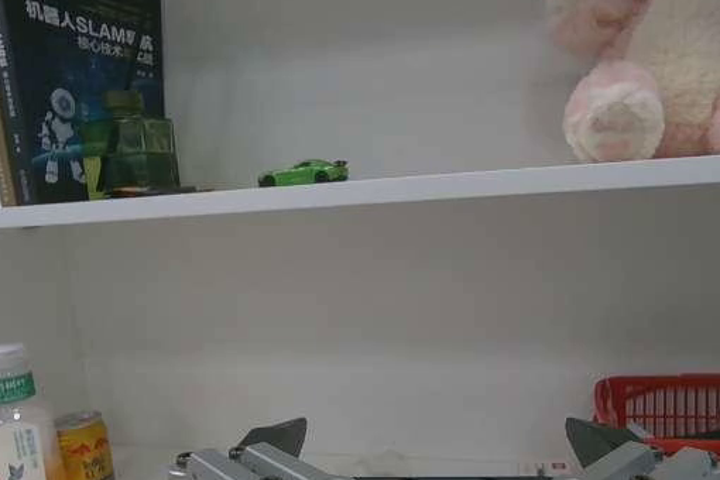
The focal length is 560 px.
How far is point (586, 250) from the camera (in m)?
0.627
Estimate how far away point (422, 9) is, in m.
0.616
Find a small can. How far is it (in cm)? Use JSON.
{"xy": [84, 449], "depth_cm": 65.8}
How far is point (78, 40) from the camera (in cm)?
59.3
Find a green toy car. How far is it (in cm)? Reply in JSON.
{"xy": [304, 172], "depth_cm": 49.0}
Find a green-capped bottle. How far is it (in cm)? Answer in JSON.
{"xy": [19, 442], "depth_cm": 57.6}
